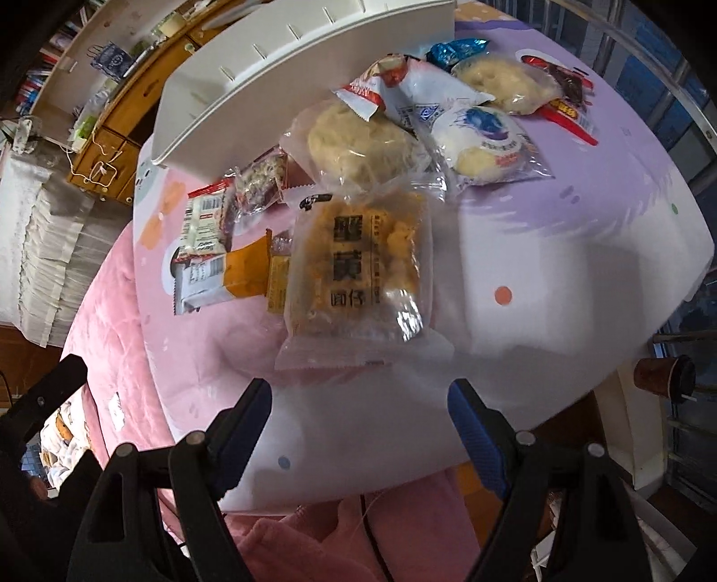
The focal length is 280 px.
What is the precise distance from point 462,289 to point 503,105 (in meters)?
0.156

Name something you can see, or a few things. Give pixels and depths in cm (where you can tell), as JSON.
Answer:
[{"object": "clear yellow pastry pack", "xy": [358, 273]}, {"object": "brown cup", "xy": [658, 376]}, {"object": "white bin", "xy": [286, 85], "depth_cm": 15.9}]

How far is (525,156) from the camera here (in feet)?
0.455

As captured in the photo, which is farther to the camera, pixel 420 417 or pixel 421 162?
pixel 420 417

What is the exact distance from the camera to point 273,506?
19.7 centimetres

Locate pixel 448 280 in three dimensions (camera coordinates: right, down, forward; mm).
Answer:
(58, -18, 172)

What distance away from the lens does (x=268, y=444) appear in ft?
0.661

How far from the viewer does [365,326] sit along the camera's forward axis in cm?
14.7

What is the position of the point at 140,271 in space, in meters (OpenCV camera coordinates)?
(-0.299, -0.050, 0.284)

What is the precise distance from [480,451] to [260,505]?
0.766ft

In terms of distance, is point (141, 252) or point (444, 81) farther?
point (141, 252)

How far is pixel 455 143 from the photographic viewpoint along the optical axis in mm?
138

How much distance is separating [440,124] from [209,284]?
214 mm

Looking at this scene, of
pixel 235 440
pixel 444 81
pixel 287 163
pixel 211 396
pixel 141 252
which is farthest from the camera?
pixel 141 252

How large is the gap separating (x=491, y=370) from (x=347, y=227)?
0.126 m

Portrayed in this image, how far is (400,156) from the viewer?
0.460 ft

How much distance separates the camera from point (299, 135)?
0.159 meters

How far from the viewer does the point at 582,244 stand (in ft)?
0.473
